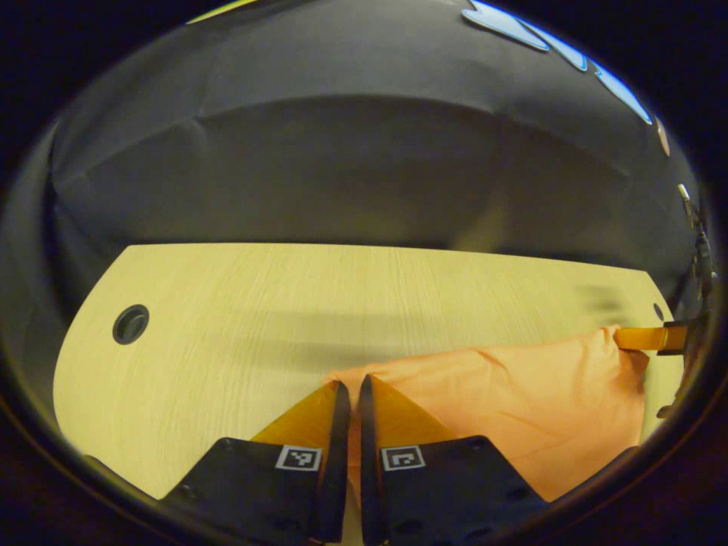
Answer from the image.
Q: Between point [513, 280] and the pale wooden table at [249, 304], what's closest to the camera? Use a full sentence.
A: Weighing point [513, 280] against the pale wooden table at [249, 304] for camera distance, the nearer is the pale wooden table at [249, 304].
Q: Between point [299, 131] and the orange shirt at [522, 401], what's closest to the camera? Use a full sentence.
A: Weighing point [299, 131] against the orange shirt at [522, 401] for camera distance, the nearer is the orange shirt at [522, 401].
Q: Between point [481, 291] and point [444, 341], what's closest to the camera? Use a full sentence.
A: Weighing point [481, 291] against point [444, 341] for camera distance, the nearer is point [444, 341].
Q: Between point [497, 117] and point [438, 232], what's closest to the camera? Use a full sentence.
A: Weighing point [497, 117] against point [438, 232] for camera distance, the nearer is point [497, 117].
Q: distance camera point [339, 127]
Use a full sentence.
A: Relative to the camera, point [339, 127] sits at a depth of 195 millimetres.
